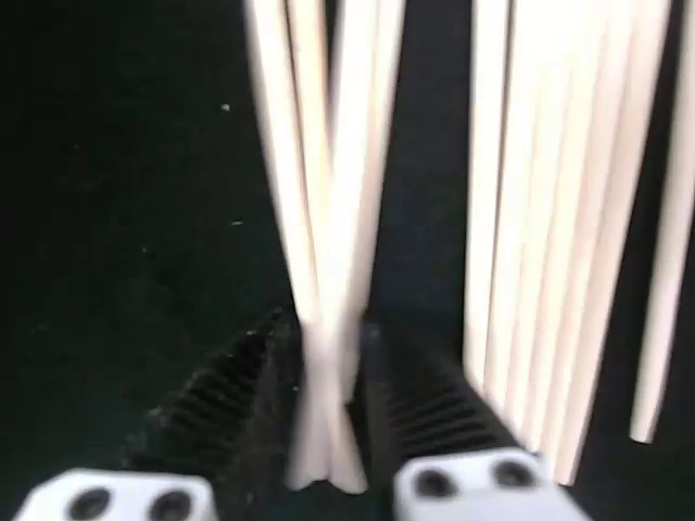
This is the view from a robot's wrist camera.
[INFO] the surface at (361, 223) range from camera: 10.9 centimeters
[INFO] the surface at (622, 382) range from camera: 12.9 centimeters
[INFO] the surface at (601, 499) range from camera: 14.6 centimeters
